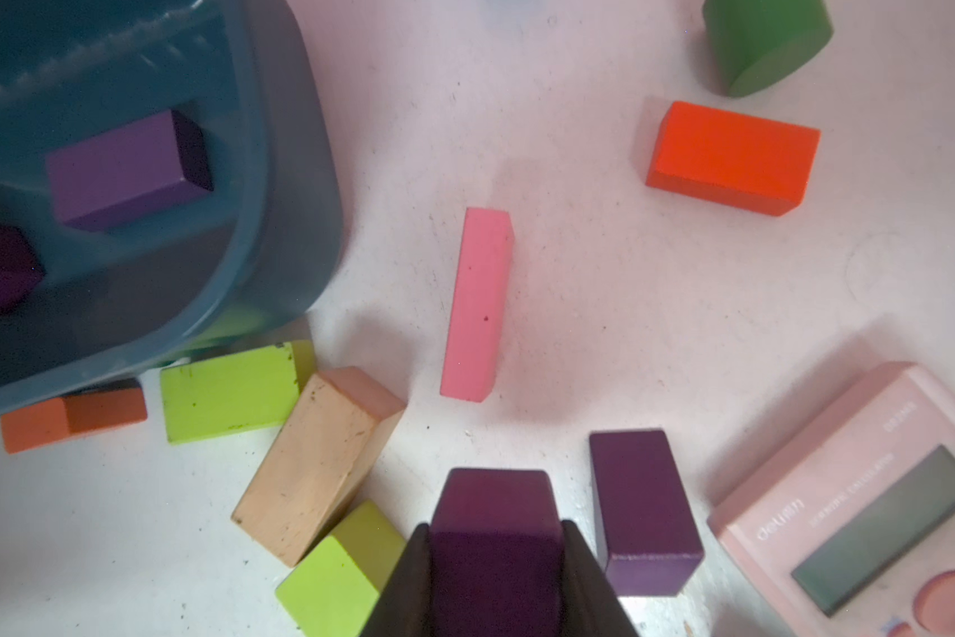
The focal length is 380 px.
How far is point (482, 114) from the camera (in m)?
0.157
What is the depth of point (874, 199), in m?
0.139
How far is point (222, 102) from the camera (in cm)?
16.9
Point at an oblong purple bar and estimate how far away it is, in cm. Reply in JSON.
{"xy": [643, 504], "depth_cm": 12.8}
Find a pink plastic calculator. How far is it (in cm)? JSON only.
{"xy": [880, 517], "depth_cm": 12.3}
